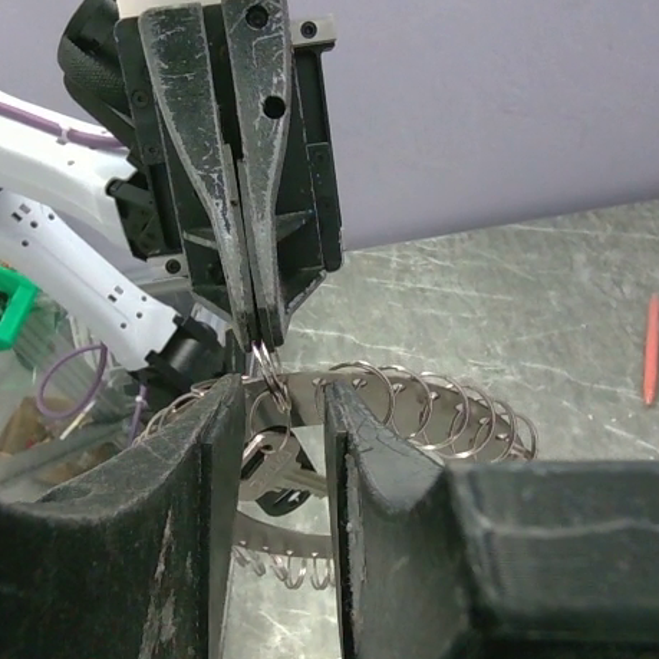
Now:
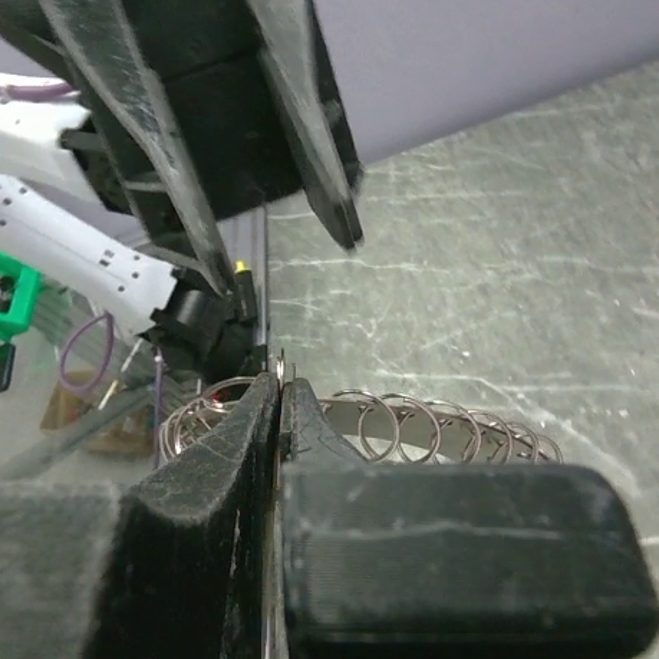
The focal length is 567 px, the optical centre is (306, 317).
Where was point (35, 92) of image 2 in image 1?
[92, 140]
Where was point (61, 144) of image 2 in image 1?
[107, 191]
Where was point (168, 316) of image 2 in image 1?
[163, 360]
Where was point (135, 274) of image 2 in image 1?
[139, 314]
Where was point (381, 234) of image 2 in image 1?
[375, 315]
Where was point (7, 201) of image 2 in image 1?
[34, 224]
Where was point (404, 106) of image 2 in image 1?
[414, 200]
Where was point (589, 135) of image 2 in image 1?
[580, 257]
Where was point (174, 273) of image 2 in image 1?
[176, 320]
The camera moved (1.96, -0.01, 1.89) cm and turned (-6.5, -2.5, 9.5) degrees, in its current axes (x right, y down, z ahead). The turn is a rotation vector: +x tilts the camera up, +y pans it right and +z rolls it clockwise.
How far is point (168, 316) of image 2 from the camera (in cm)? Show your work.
Same point in image 1: (163, 360)
Lens distortion: small
Corrected for the turn = (163, 360) rotated by (6.5, 2.5, -9.5) degrees = (193, 316)
Disparity in x = 193 − 168 = 25 px
Pixels from centre = 193 − 306 = -113 px
Depth = (focal length × move right − pixels from centre × move ahead) ÷ disparity = (567 × 1.96 − (-113) × 1.89) ÷ 25 = (1111.32 − (-213.57)) ÷ 25 = 1324.89 ÷ 25 = 53.0 cm
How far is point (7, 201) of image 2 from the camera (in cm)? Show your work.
Same point in image 1: (34, 224)
Lens distortion: small
Corrected for the turn = (34, 224) rotated by (6.5, 2.5, -9.5) degrees = (42, 204)
Disparity in x = 42 − 7 = 35 px
Pixels from centre = 42 − 306 = -264 px
Depth = (focal length × move right − pixels from centre × move ahead) ÷ disparity = (567 × 1.96 − (-264) × 1.89) ÷ 35 = (1111.32 − (-498.96)) ÷ 35 = 1610.28 ÷ 35 = 46.0 cm
